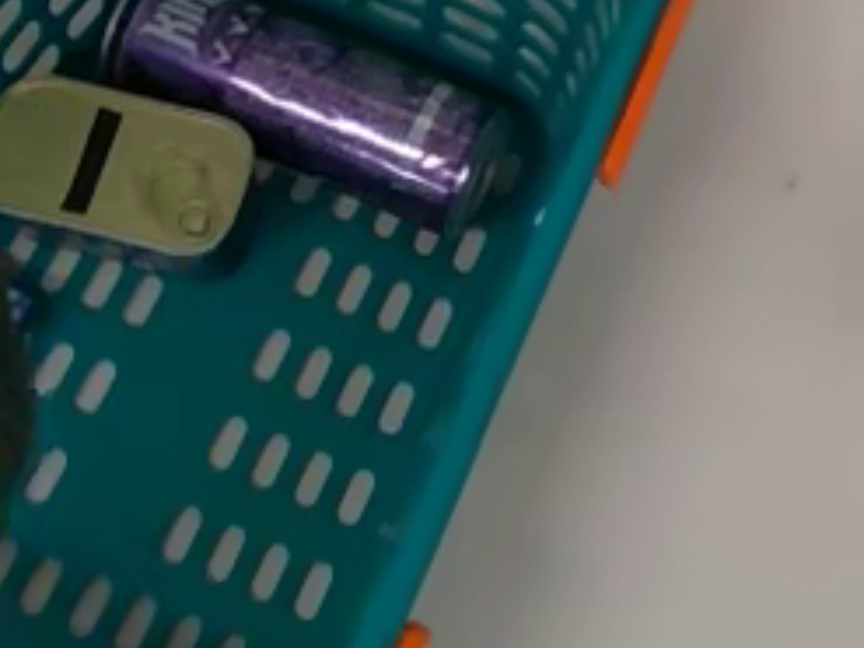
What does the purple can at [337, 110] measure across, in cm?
5.2
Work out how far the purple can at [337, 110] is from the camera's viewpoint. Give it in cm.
52.2
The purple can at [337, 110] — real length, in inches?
6.2
